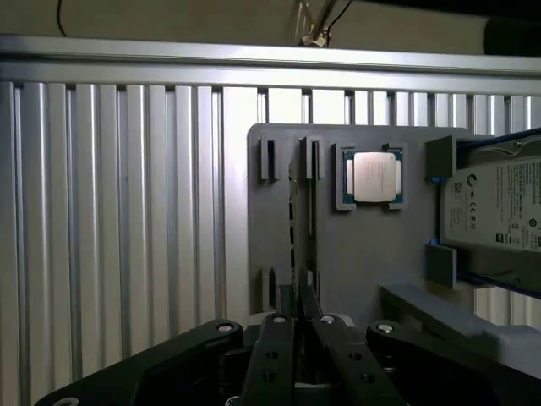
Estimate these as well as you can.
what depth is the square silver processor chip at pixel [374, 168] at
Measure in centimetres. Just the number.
28.1
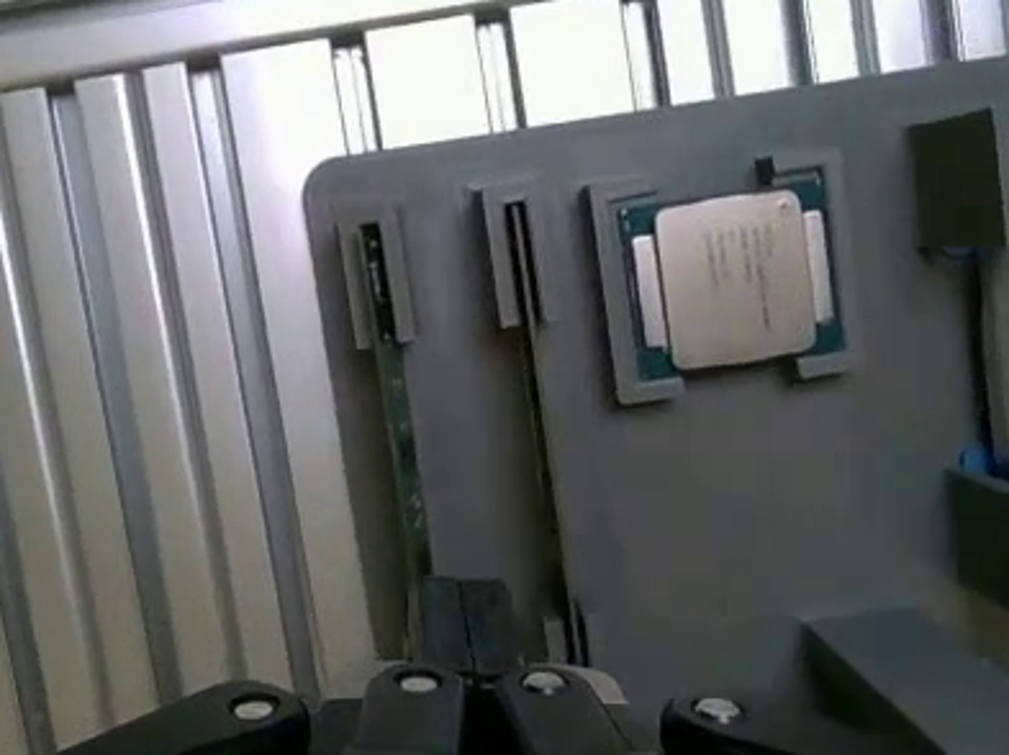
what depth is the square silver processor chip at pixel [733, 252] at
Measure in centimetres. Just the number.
25.7
